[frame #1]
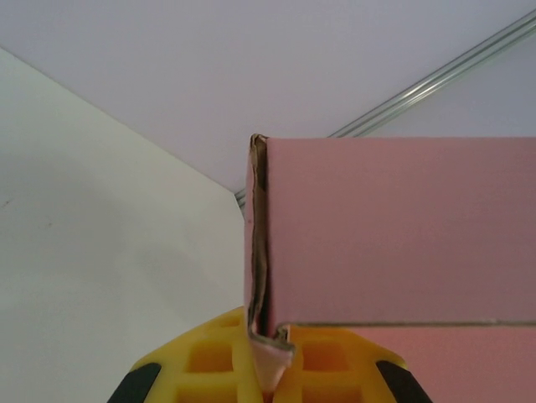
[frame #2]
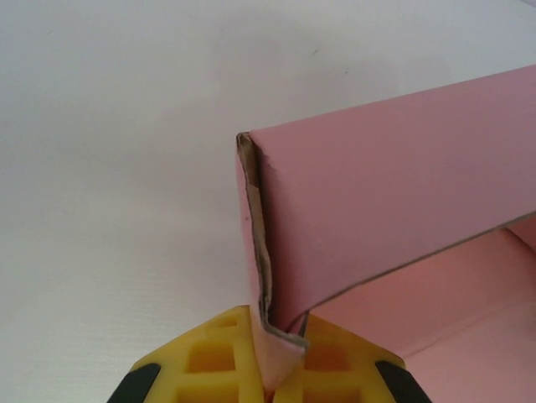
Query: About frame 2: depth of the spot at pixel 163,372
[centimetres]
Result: 6.0
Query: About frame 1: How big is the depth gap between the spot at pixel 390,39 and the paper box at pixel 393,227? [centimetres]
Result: 55.8
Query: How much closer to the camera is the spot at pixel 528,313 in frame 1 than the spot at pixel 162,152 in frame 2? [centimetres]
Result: 21.5
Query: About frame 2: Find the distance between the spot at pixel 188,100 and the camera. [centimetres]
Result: 29.1
